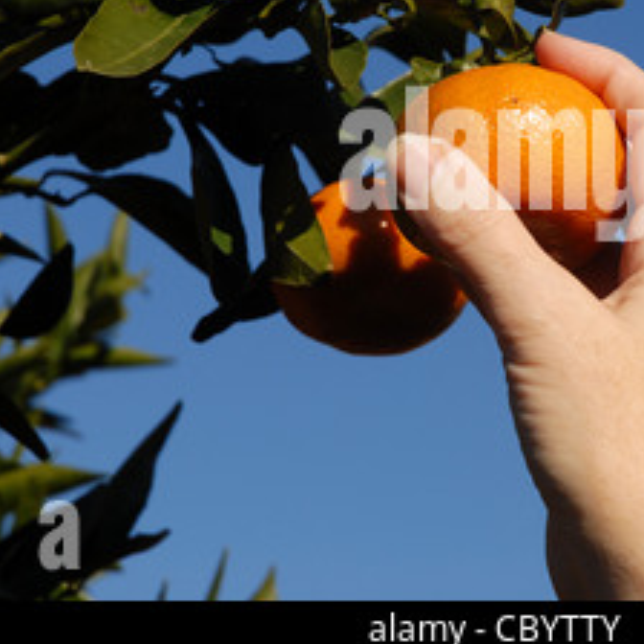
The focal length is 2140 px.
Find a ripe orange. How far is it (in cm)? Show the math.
Pixel: (533, 148)
Edges: (444, 79), (616, 219)
Apparent span = √((616 − 444)² + (219 − 79)²) = 222 px
True span ≈ 5.9 cm
Depth = focal length × true span ÷ apparent span = 2140 × 5.9 ÷ 222 = 56.9 cm
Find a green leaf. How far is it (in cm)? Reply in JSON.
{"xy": [96, 530], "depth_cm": 73.3}
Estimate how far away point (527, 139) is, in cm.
55.8
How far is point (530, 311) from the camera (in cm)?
51.4
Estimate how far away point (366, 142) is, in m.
0.61
